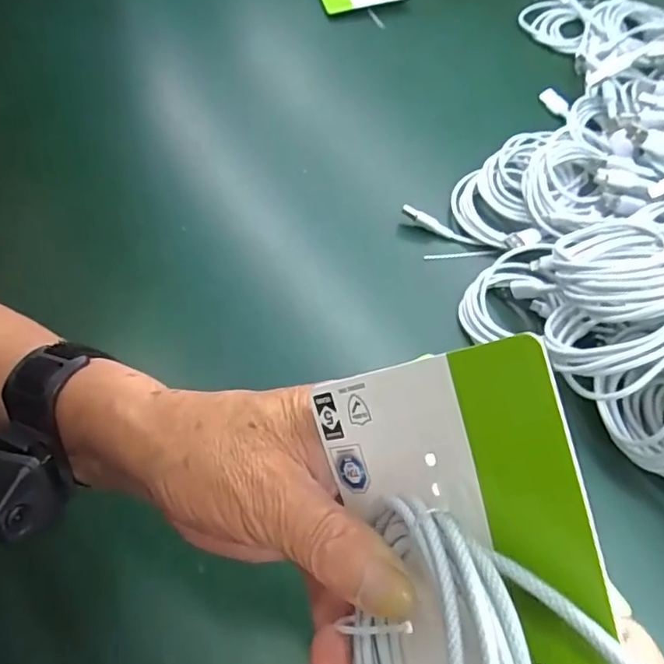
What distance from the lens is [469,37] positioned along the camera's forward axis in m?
0.642

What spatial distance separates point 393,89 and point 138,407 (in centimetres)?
59.0

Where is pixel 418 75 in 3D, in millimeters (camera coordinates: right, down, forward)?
(104, -311, 677)

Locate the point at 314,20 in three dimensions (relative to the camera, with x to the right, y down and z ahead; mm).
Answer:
(-22, -383, 675)

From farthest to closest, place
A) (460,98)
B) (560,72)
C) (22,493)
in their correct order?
(460,98) > (560,72) > (22,493)

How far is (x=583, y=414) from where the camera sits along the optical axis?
0.389 metres

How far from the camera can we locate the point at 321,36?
2.220 ft

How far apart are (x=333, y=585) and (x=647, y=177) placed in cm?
40.1

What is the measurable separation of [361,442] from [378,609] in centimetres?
5.2

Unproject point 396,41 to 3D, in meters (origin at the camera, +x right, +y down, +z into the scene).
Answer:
(0.076, -0.345, 0.659)

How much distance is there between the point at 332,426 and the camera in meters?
0.215

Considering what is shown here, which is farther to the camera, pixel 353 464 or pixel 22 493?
pixel 22 493

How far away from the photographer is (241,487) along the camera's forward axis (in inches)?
7.89

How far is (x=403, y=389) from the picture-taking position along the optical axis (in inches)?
7.38

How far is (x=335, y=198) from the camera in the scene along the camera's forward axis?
0.855m

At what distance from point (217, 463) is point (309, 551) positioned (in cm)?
4.4

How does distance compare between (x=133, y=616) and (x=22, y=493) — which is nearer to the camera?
(x=22, y=493)

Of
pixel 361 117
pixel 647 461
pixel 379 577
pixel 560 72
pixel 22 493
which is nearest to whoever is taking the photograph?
pixel 379 577

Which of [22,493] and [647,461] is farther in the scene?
[647,461]

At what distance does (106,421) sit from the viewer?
0.235 metres

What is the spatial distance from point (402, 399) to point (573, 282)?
23.5 cm

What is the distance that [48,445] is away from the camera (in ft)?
0.846

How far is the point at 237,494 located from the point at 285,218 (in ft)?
2.540
